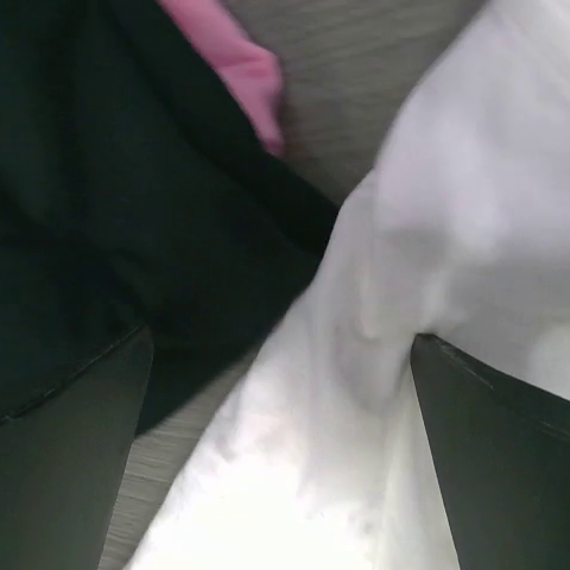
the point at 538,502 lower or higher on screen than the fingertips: lower
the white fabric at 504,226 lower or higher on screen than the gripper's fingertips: higher
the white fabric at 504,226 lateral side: right
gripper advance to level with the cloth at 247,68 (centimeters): 6.0
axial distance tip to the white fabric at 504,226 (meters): 0.009
